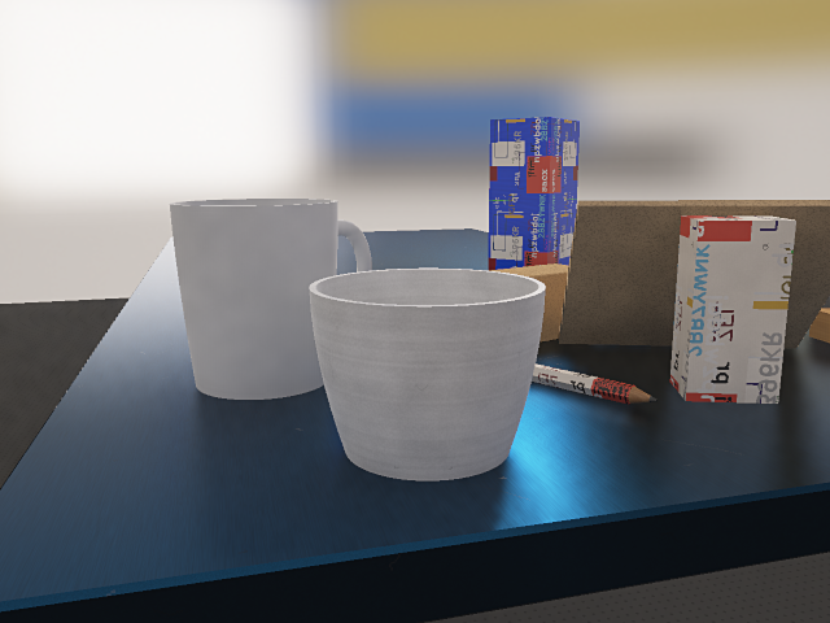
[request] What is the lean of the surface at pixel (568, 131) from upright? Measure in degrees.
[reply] 0
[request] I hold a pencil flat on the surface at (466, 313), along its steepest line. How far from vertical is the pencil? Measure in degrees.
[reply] 2
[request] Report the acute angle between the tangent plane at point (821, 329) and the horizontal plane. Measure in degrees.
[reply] 90
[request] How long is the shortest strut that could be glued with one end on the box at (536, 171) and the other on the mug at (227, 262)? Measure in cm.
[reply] 28.9
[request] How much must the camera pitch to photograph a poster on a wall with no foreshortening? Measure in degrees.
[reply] 11
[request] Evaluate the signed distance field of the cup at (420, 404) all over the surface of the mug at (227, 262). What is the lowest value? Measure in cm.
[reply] 4.5
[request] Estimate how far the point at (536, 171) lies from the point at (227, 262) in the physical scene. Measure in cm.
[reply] 40.8
